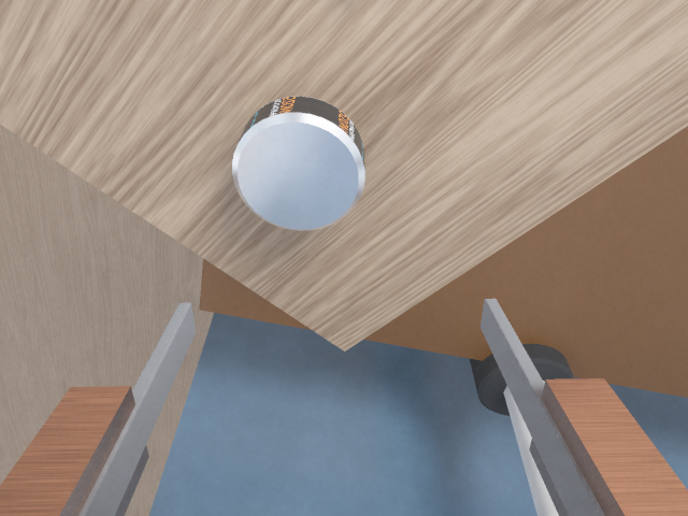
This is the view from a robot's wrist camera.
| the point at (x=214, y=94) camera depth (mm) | 308 |
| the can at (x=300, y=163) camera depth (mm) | 299 |
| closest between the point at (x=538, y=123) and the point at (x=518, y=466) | point at (x=538, y=123) |
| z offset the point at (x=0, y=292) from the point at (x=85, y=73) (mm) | 1030 |
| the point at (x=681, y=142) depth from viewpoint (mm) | 322 |
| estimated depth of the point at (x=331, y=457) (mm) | 537 |
